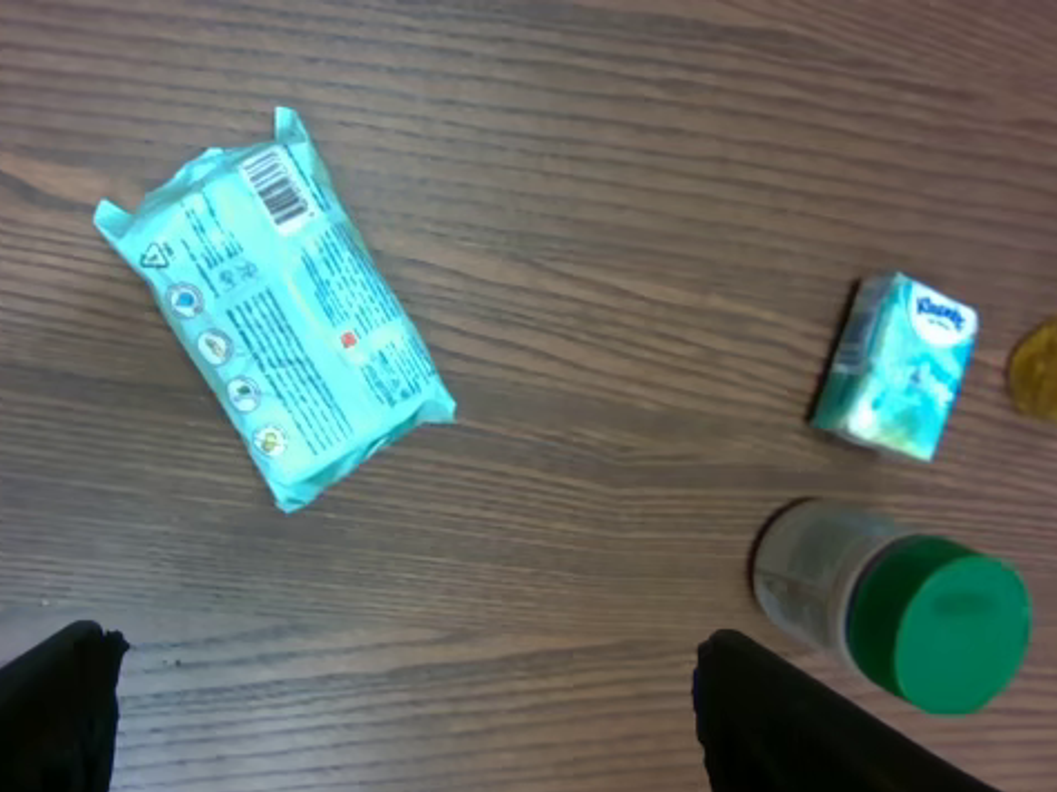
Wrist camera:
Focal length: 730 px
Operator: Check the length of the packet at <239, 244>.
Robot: 12.4 centimeters
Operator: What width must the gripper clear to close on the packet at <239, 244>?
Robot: 7.2 centimeters
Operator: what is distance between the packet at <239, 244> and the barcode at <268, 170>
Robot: 2.7 centimeters
